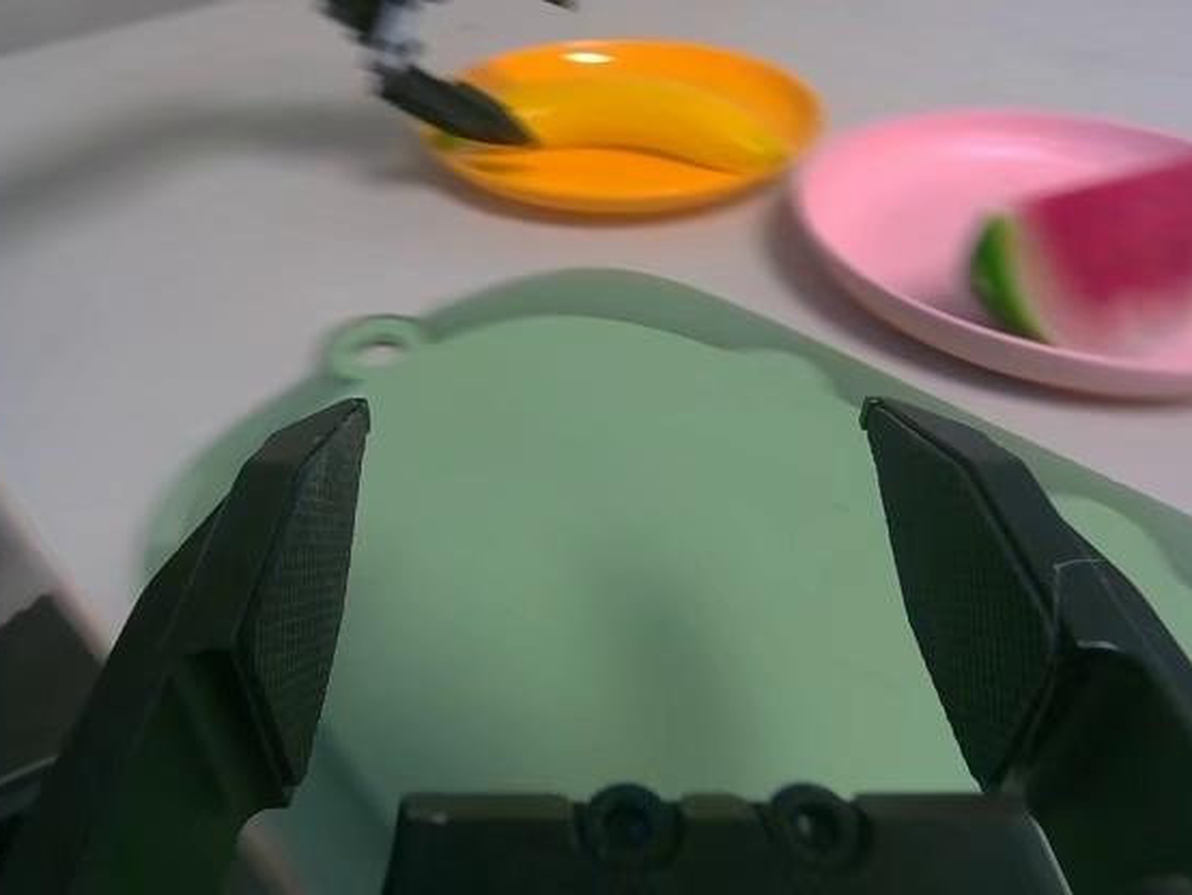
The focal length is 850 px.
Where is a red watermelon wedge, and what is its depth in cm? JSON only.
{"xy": [1100, 270], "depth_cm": 26.3}
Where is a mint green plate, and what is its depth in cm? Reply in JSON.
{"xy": [622, 560], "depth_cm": 22.0}
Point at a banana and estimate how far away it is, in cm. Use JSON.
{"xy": [612, 110], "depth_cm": 42.0}
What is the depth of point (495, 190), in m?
0.37
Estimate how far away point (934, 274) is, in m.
0.32
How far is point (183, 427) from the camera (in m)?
0.27
